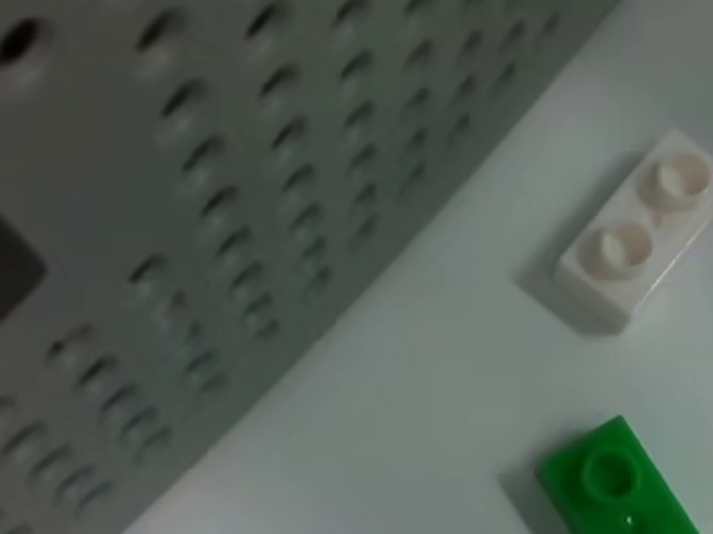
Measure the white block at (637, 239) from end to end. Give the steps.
True size ~ 3.1 cm
Endpoints: (583, 304), (707, 156)
Size in the image = sqrt((707 - 583)**2 + (304 - 156)**2) = 193 px
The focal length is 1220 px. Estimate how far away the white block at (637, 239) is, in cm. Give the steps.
Depth = focal length * true size / size in the image = 1220 * 3.1 / 193 = 19.6 cm
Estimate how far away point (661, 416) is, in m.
0.204
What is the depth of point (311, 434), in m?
0.201
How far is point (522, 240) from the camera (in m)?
0.209
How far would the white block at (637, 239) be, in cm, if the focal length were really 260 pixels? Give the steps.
Depth = focal length * true size / size in the image = 260 * 3.1 / 193 = 4.2 cm
